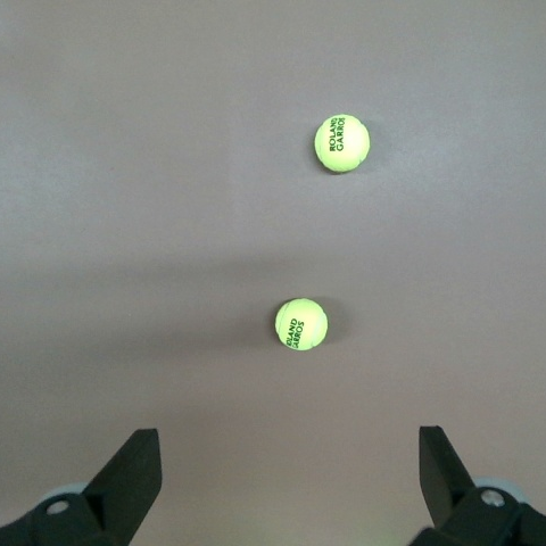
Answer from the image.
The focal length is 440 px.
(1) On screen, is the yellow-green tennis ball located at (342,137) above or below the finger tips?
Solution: Above
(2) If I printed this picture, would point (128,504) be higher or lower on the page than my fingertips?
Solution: Lower
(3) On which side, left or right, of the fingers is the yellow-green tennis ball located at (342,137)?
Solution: Right
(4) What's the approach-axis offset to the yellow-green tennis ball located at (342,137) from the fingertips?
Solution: 0.38 meters
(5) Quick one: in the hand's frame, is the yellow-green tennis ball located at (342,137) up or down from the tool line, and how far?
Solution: Up: 0.18 meters
